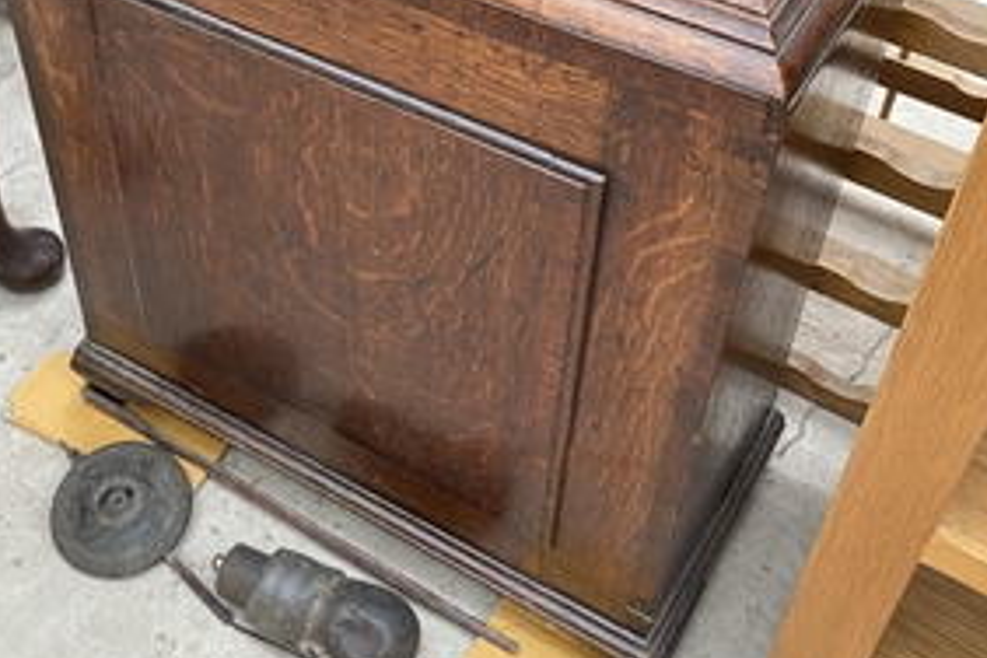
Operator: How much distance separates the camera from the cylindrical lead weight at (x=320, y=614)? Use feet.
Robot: 4.7 feet.
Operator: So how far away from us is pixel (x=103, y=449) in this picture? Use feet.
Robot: 5.3 feet, roughly.
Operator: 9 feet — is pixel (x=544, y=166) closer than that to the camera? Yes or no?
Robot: Yes.
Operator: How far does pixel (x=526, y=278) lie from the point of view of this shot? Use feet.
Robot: Looks like 4.0 feet.
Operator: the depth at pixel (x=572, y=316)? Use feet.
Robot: The camera is 4.0 feet from pixel (x=572, y=316).
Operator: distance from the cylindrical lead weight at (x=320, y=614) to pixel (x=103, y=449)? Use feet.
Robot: Best guess: 0.9 feet.
